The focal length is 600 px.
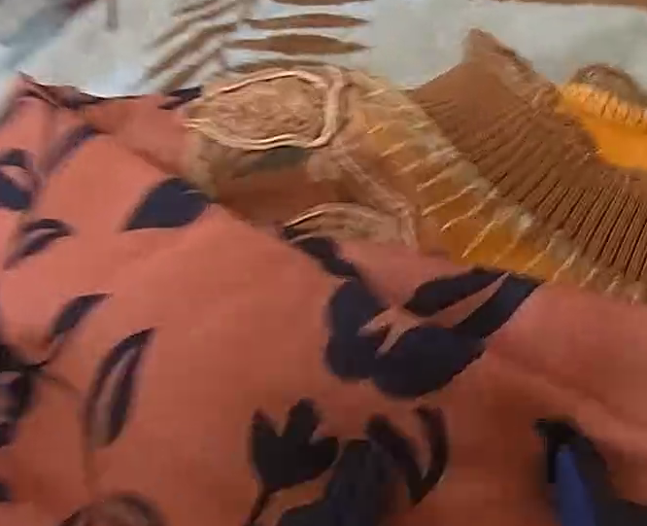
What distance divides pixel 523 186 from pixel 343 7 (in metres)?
0.125

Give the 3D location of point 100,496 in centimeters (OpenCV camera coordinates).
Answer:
(-5.5, 5.3, 12.7)

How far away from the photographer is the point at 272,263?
0.132m

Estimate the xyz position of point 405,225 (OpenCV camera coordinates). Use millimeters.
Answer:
(19, -9, 135)

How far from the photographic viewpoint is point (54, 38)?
0.292 meters

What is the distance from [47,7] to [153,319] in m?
0.304

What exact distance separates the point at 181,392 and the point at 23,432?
55mm

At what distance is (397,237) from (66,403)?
9.1cm

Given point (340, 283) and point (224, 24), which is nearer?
point (340, 283)

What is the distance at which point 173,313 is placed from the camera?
5.26 inches

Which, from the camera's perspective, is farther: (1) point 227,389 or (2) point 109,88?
(2) point 109,88

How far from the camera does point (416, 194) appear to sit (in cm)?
13.6

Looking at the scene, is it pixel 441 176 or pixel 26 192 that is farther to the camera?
pixel 26 192

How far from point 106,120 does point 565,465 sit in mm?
157

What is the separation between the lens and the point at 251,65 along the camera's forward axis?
0.212 m

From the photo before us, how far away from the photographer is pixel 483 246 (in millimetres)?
127

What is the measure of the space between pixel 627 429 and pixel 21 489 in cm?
14.4

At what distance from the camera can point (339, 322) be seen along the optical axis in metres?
0.123

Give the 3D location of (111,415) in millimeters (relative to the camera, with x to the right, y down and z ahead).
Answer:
(-51, 34, 131)

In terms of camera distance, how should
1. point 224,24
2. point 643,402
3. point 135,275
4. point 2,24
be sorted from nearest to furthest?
point 643,402 < point 135,275 < point 224,24 < point 2,24

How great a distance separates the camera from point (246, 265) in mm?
133

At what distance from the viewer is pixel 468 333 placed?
0.114 meters

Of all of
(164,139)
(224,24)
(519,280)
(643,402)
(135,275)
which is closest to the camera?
(643,402)
